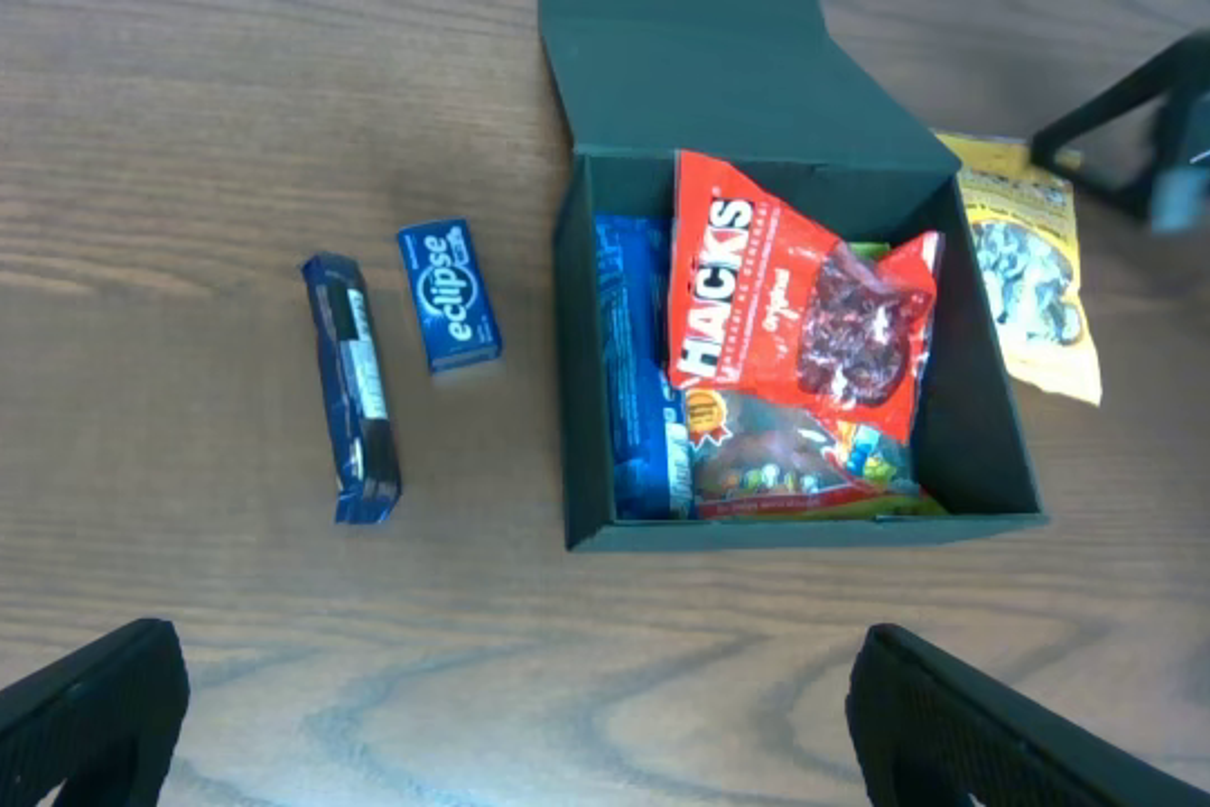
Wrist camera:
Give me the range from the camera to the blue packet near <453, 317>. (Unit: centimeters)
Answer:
37.5 centimeters
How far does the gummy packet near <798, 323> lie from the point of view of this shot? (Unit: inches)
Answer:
13.7 inches
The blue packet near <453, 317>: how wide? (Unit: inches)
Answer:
1.4 inches
